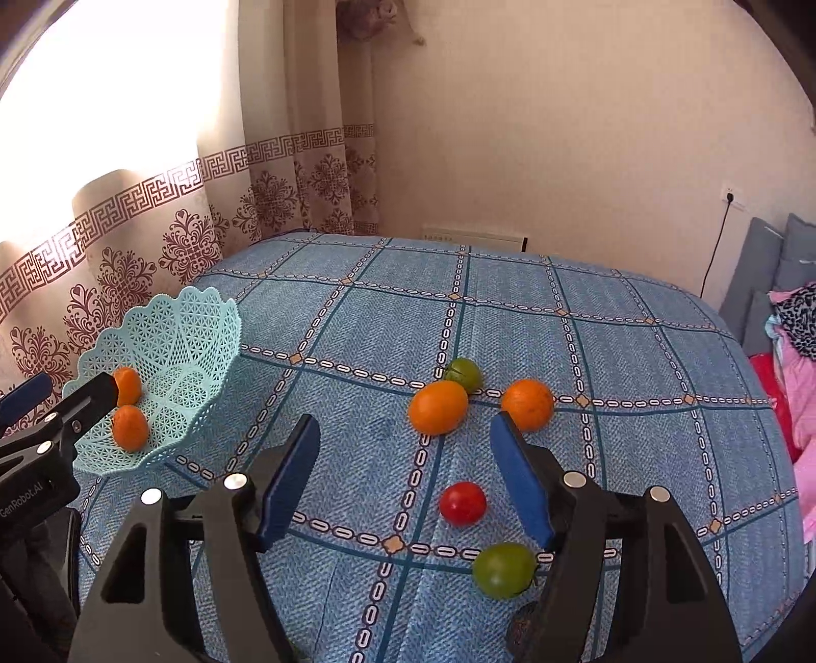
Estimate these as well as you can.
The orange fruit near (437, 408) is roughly 1.7 inches across.
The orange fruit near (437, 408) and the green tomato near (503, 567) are 4.4 inches apart.
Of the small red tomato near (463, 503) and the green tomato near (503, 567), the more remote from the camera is the small red tomato.
